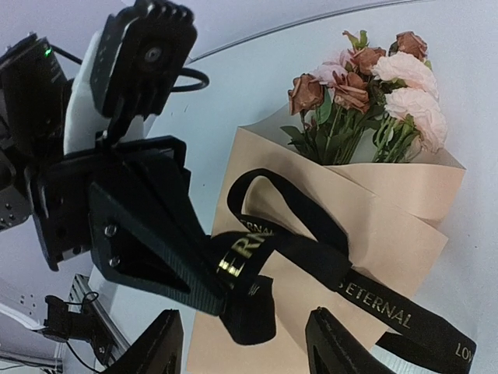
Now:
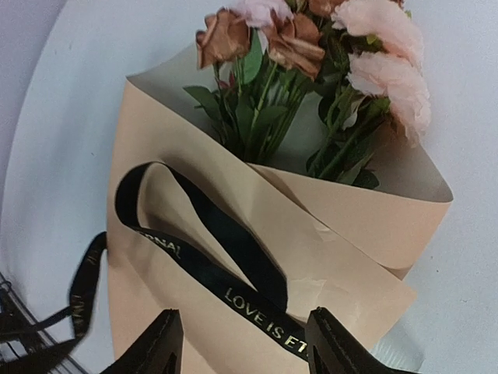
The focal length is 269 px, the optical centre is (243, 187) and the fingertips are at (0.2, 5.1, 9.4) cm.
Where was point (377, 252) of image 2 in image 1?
[414, 209]
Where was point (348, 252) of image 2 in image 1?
[392, 209]
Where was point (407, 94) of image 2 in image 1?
[420, 108]
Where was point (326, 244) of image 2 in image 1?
[375, 206]
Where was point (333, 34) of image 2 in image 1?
[375, 84]
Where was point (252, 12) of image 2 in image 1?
[323, 76]
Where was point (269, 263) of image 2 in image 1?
[333, 224]
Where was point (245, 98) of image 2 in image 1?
[321, 131]
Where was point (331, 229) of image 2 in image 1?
[378, 195]
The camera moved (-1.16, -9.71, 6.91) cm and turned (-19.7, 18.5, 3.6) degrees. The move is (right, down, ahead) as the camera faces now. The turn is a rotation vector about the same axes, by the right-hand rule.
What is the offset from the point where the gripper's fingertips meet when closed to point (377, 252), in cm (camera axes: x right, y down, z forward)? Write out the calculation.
Same point in image 1: (414, 209)
Lens distortion: significant, but it mostly cancels in the depth
Corrected for the turn = (414, 209) rotated by (19.7, -18.5, -3.6) degrees = (311, 110)
Shift in y = 110 - 252 = -142 px
Pixels from centre = 110 - 187 = -77 px
Depth = (focal length · move down - pixels from centre · move ahead) / shift = (269 · (-9.71) - (-77) · 6.91) / (-142) = (-2611.99 - (-532.07)) / (-142) = -2079.92 / (-142) = 14.6 cm
Right of the camera ≈ 8.1 cm
Down from the camera ≈ 4.0 cm
Offset = (right, down, depth) - fingertips = (8.1, 4.0, 14.6) - (0.2, 5.1, 9.4) = (7.9, -1.1, 5.2) cm
Between the fingers? no
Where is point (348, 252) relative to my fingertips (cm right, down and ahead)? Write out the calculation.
Same point in image 1: (392, 209)
Lens distortion: significant, but it mostly cancels in the depth
Corrected for the turn = (392, 209) rotated by (19.7, -18.5, -3.6) degrees = (293, 111)
Shift in y = 111 - 252 = -141 px
Pixels from centre = 111 - 187 = -76 px
Depth = (focal length · move down - pixels from centre · move ahead) / shift = (269 · (-9.71) - (-76) · 6.91) / (-141) = (-2611.99 - (-525.16)) / (-141) = -2086.83 / (-141) = 14.8 cm
Right of the camera ≈ 6.3 cm
Down from the camera ≈ 3.9 cm
Offset = (right, down, depth) - fingertips = (6.3, 3.9, 14.8) - (0.2, 5.1, 9.4) = (6.1, -1.2, 5.4) cm
Between the fingers? no
